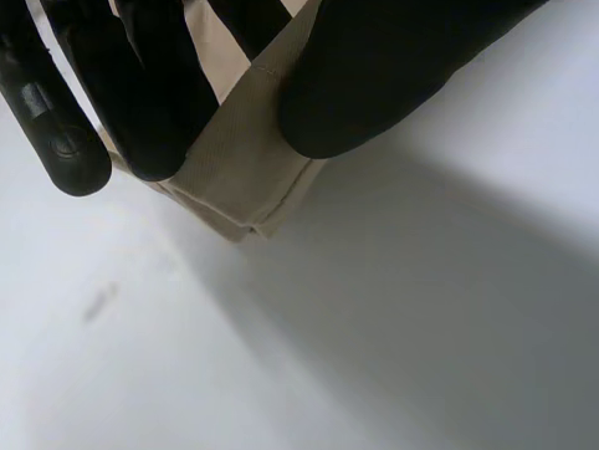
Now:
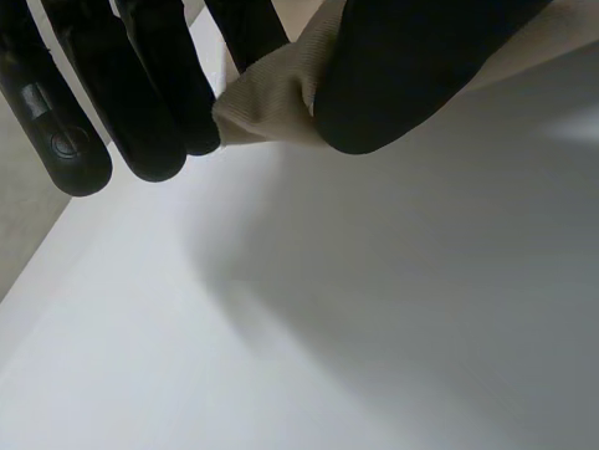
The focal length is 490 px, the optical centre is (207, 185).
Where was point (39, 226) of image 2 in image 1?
out of view
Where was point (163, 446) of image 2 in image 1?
[27, 184]
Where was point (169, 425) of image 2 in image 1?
[30, 178]
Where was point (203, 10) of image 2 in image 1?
out of view
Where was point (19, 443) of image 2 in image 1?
out of view
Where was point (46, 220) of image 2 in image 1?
out of view
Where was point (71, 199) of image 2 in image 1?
out of view
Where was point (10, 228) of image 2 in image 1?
out of view
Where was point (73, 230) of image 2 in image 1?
out of view
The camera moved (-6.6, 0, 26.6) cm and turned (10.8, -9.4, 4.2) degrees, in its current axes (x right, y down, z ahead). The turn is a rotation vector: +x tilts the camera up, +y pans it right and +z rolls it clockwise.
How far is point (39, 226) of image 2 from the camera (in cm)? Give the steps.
Match in image 1: out of view, so can't triangulate
Estimated depth ~ 51.6 cm
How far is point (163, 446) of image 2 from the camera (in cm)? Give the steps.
Match in image 1: (27, 184)
Lens distortion: small
Without the rotation = (27, 184) rotated by (-10.8, 9.4, -4.2) degrees = (115, 286)
Parallax in y = 286 - 446 = -160 px
Pixels from centre = 286 - 185 = 101 px
Depth = (focal length * move down - pixels from centre * move ahead) / parallax = (490 * 0 - 101 * 26.6) / (-160) = (0 - 2686.6) / (-160) = -2686.6 / (-160) = 16.8 cm
